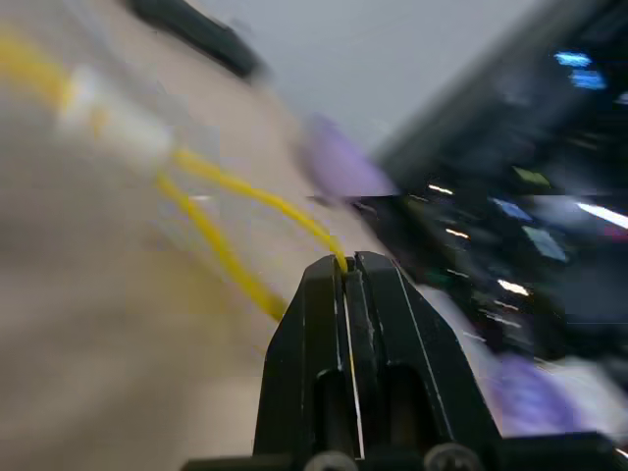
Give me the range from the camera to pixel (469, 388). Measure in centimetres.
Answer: 5.9 centimetres
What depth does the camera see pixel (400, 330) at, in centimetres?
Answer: 6.6 centimetres
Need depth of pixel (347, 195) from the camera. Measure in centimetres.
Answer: 42.7 centimetres
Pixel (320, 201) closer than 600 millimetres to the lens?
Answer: Yes
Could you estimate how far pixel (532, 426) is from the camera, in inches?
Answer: 16.3 inches
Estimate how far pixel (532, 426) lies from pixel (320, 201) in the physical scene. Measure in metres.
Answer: 0.334 metres
